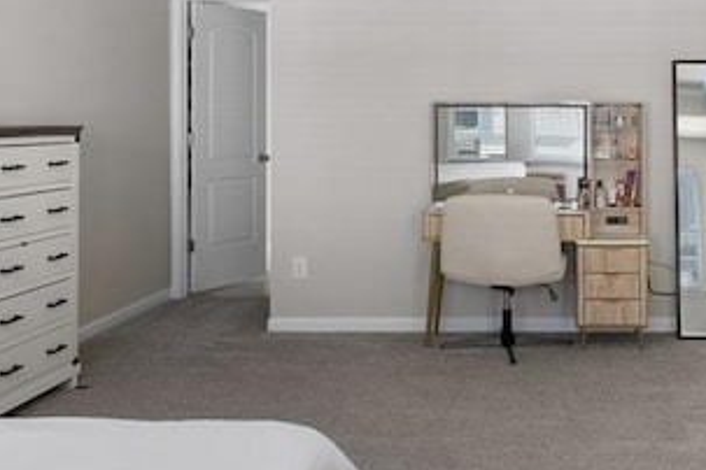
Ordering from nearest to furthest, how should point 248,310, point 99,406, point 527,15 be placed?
1. point 99,406
2. point 527,15
3. point 248,310

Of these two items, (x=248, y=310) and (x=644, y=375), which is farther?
(x=248, y=310)

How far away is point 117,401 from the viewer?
4.15 metres

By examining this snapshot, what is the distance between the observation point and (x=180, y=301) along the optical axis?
20.5ft

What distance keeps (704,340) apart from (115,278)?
11.7 feet

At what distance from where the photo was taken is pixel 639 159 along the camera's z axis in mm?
4798

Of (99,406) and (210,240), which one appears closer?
(99,406)

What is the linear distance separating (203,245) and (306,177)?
4.87 feet

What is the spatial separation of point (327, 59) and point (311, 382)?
1.93 metres

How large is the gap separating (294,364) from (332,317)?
0.71m

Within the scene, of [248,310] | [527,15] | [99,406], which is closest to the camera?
[99,406]

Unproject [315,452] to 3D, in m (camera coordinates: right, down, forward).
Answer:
(-0.06, 0.40, 1.69)

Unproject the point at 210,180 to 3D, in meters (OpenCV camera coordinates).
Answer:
(-0.99, -0.41, 6.37)

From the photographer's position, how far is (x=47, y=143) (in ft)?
12.9

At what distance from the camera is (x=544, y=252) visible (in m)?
4.32

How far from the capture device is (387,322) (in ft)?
17.1

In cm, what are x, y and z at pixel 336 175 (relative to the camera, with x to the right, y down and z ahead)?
(-9, -36, 519)

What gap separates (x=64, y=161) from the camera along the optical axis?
13.3ft

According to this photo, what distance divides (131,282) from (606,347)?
3022 millimetres

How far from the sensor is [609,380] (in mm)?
4057

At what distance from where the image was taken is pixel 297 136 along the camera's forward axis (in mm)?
5205

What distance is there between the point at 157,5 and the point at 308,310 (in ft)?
7.67

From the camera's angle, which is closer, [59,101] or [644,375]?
[644,375]
